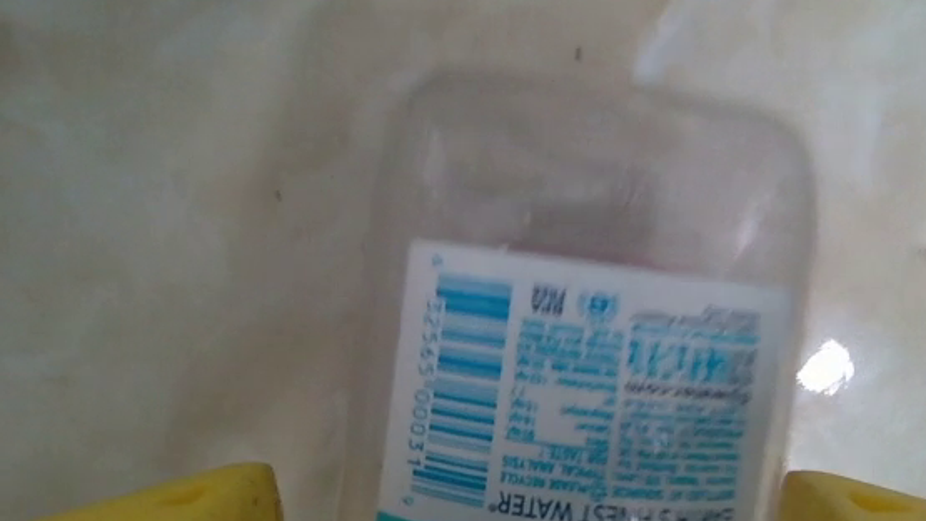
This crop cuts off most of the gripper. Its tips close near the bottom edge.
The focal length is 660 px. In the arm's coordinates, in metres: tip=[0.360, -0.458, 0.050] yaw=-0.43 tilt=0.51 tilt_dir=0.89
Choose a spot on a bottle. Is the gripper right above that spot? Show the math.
Bottle: at (584, 404)
Where the gripper would land: (528, 500)
Error right in the image ~ 0.001 m
Error up in the image ~ 0.019 m
Image right, in the arm's axes = (cos(yaw), sin(yaw)) = (cos(-0.43), sin(-0.43)) = (0.909, -0.417)
Image up, in the arm's axes = (-sin(yaw), cos(yaw)) = (0.417, 0.909)
Move = error right * image right + error up * image up = 0.001 * (0.909, -0.417) + 0.019 * (0.417, 0.909) = (0.009, 0.017) m
New position = tip + move = (0.360, -0.458) + (0.009, 0.017) = (0.369, -0.441) m
Distance to move = sqrt(0.009**2 + 0.017**2) = 0.019 m
Lined up (within 0.02 m)? 0.019 < 0.02, so yes
